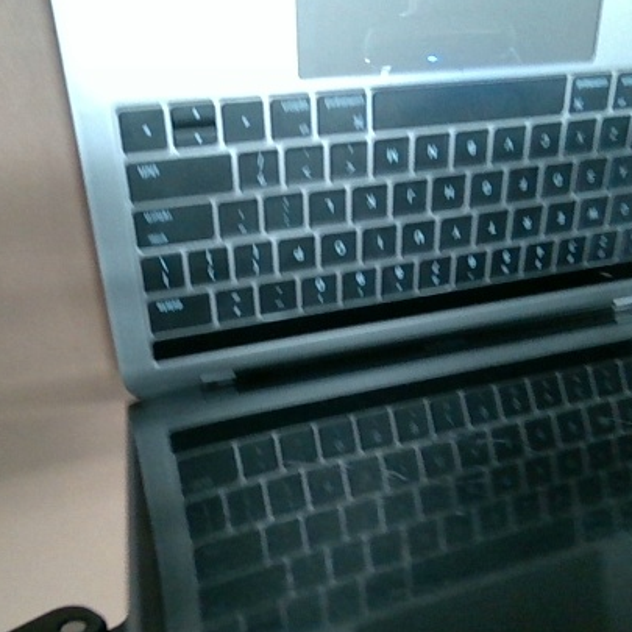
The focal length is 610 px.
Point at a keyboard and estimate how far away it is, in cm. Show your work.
Location: (342, 208)
Edges: (414, 85), (443, 308)
Size in the image = √((443 - 414)² + (308 - 85)²) = 225 px
Real size ≈ 10.2 cm
Distance from the camera = focal length · real size / size in the image = 610 · 10.2 / 225 = 27.7 cm
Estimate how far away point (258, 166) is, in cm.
23.9
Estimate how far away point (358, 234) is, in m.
0.263
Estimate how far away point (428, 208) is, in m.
0.267
